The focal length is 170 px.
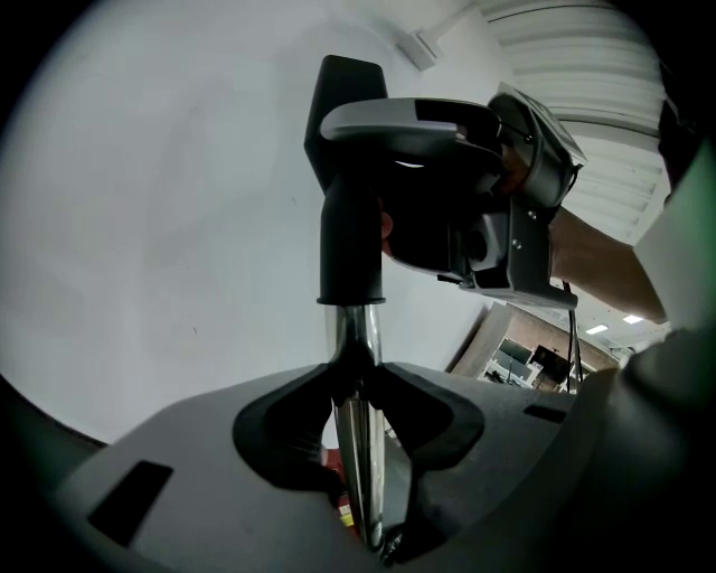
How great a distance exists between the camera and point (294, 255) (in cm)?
24.3

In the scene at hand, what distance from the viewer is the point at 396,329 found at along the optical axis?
439mm

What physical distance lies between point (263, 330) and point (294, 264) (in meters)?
0.123

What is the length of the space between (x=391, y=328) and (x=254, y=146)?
0.449m

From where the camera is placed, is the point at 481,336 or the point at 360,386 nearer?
the point at 360,386

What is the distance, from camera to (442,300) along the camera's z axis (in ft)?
1.737

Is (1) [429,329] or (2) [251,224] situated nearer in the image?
(2) [251,224]

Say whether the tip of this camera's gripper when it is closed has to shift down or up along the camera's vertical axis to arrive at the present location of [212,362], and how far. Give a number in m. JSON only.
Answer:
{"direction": "down", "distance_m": 0.077}

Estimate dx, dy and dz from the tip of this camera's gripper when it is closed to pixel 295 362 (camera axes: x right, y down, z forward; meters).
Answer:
(-0.131, 0.099, 0.196)

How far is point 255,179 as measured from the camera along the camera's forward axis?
17.8 cm

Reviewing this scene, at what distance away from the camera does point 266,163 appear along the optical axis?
177 mm

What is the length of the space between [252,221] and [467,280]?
0.252 metres

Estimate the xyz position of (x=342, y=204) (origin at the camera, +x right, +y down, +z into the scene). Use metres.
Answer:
(-0.009, -0.048, 0.095)

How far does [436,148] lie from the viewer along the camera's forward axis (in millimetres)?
75

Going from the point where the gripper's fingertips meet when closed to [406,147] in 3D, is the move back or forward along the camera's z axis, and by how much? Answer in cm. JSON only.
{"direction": "back", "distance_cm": 3.1}

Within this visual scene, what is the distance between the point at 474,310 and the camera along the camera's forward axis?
2.565ft

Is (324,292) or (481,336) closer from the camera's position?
(324,292)

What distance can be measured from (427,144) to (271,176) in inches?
7.94

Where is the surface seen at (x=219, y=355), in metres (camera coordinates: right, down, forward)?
(-0.231, 0.117, 0.223)

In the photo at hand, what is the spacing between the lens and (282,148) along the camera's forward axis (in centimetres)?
17.9

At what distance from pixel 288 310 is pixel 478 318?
3.446ft

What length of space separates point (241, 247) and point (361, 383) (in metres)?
0.221

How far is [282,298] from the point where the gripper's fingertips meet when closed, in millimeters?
195

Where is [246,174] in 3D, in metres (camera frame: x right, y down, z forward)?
(-0.143, -0.142, 0.170)

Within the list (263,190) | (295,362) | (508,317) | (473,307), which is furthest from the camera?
(508,317)

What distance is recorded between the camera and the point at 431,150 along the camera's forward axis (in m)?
0.077

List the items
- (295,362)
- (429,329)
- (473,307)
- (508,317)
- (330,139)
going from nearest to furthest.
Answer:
(330,139) → (295,362) → (429,329) → (473,307) → (508,317)
